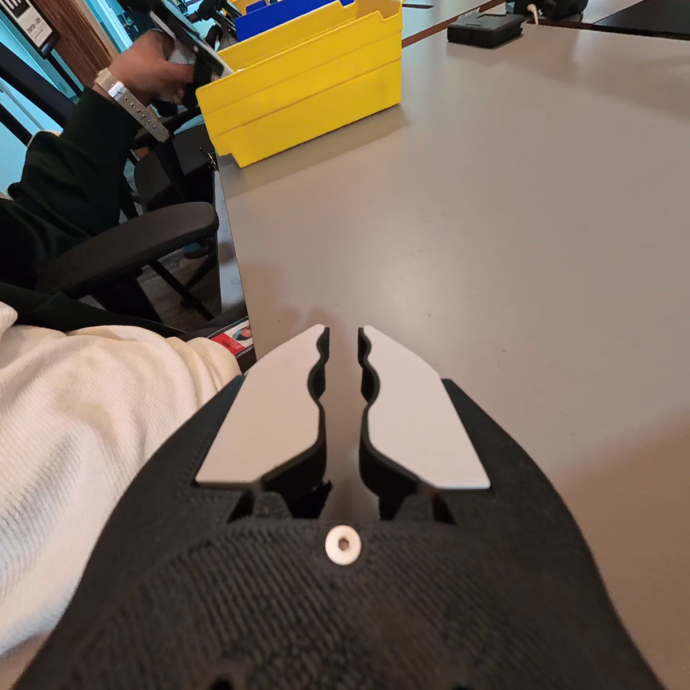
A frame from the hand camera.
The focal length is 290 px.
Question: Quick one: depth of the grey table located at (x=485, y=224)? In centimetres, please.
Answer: approximately 25.6 cm

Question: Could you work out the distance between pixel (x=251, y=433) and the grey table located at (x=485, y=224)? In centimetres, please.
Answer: approximately 26.8 cm

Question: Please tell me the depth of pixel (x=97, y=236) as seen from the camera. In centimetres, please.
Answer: approximately 34.8 cm

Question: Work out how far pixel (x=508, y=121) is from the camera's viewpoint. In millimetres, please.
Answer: approximately 340 mm

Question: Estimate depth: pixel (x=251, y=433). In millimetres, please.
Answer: approximately 75 mm

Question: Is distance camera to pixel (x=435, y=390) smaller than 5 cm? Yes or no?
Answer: no

